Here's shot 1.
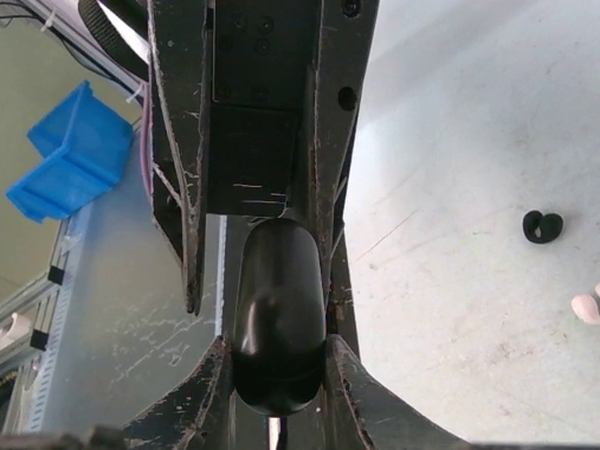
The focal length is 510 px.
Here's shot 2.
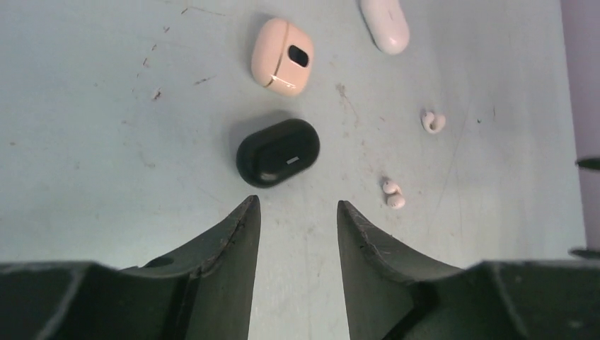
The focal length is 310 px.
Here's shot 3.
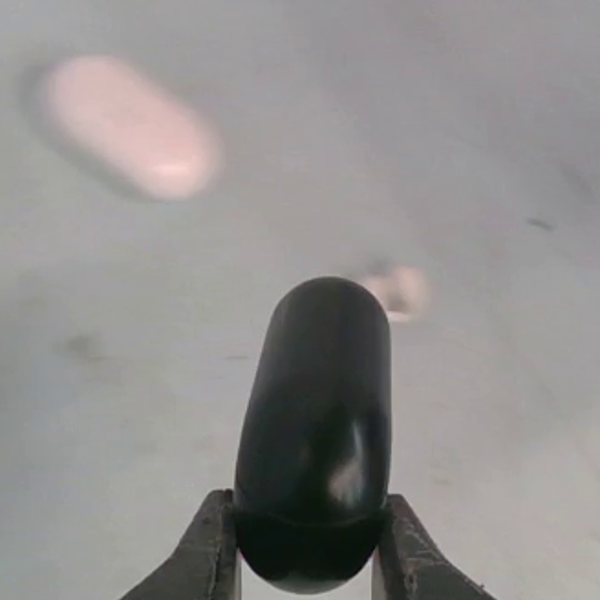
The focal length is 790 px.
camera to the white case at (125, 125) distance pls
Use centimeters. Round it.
Looking through the camera, the white case at (125, 125) is about 28 centimeters away.
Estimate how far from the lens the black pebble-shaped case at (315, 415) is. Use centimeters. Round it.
Relative to the camera, the black pebble-shaped case at (315, 415) sits at a depth of 13 centimeters.
